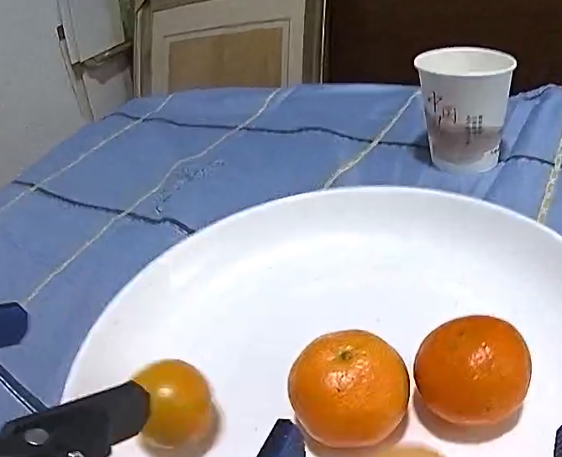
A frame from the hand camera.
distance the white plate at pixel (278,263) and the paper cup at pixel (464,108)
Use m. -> 0.168 m
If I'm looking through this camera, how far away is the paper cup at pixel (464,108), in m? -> 0.335 m
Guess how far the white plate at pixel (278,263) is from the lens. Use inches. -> 11.5 in
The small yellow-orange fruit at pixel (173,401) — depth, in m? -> 0.193 m
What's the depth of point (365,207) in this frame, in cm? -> 29.6 cm
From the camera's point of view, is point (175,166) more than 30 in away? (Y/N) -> N
